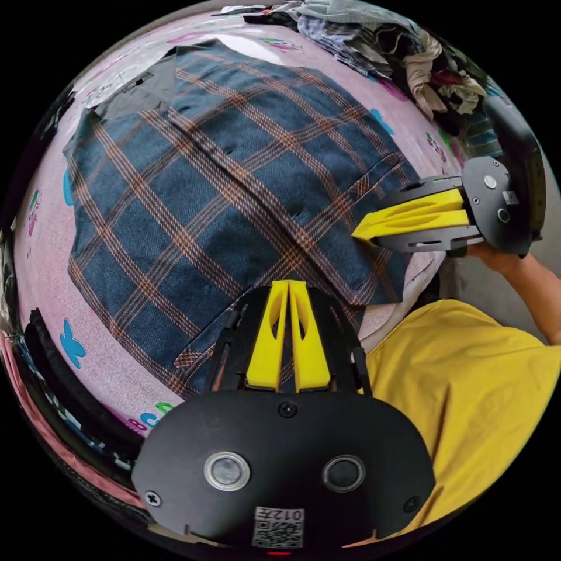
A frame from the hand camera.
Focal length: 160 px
In this picture, how far from the camera is the spot at <155, 292>? (in mm) Answer in JSON. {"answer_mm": 138}
What's the distance from my viewpoint to the spot at <169, 267>? (in mm) Answer in JSON. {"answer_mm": 139}
Would the spot at <187, 281> be more than 280 mm from the camera in this shot? Answer in JSON. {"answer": false}
Determine whether the spot at <180, 377> or the spot at <246, 149> is closer to the camera. Answer in JSON. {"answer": "spot at <246, 149>"}
Where along the depth axis is the spot at <228, 229>, counting from the camera? (in mm) Answer in JSON. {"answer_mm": 144}
Tell me the distance between the spot at <155, 292> and the spot at <246, 149>. (in mm) Answer in JSON. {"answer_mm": 174}
Estimate the distance that separates the spot at <225, 236> and the spot at <187, 281>. (in mm) Answer in JSON. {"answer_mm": 58}
how far the spot at <169, 267> from the spot at <228, 229>
(in mm) Answer in JSON. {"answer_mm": 70}
